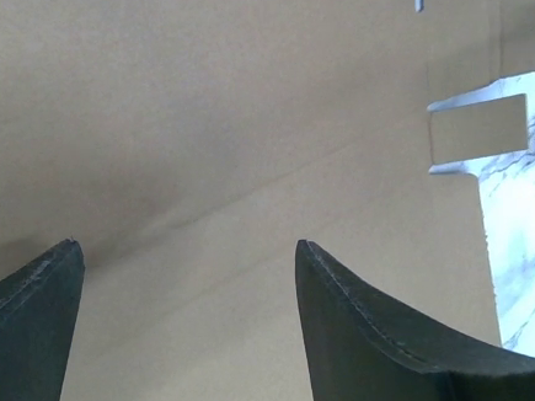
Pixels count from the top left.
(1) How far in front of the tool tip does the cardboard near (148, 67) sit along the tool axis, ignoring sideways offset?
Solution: 5.2 cm
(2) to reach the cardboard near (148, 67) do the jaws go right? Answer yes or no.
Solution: no
